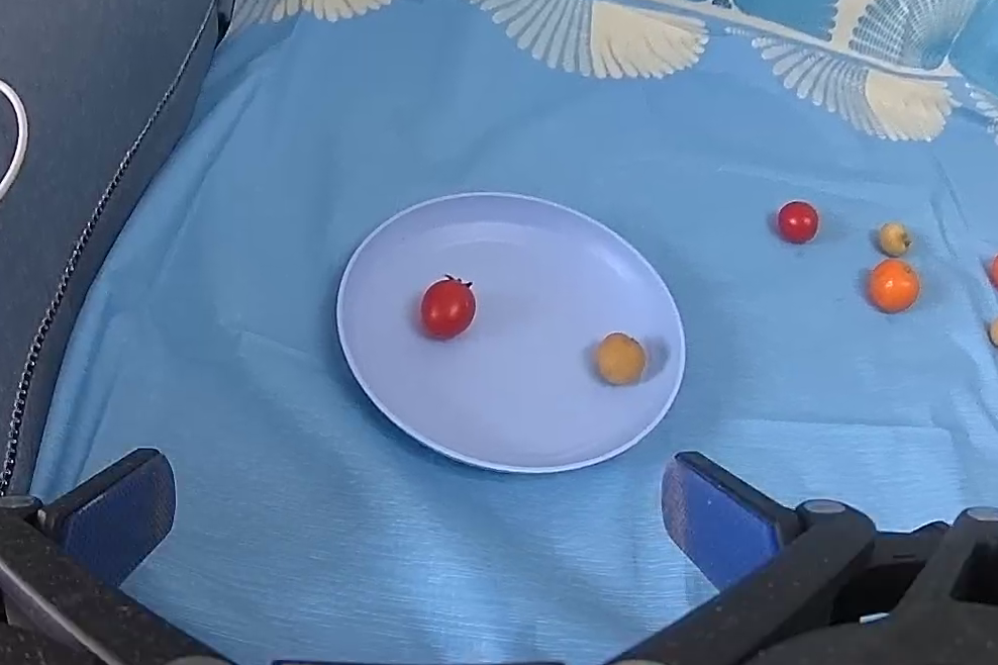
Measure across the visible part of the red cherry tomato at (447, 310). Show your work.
Actual size: about 3.4 cm
Opposite edges: (447, 277), (447, 339)
Apparent size = 339 - 277 = 62 px
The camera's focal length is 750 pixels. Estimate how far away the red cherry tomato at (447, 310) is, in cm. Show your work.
Depth = focal length * actual size / apparent size = 750 * 3.4 / 62 = 41.1 cm
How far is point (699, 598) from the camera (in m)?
0.328
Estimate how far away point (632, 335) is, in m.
0.430
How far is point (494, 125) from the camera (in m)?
0.555
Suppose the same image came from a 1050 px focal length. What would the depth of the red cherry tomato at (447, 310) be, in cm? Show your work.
Depth = focal length * actual size / apparent size = 1050 * 3.4 / 62 = 57.6 cm
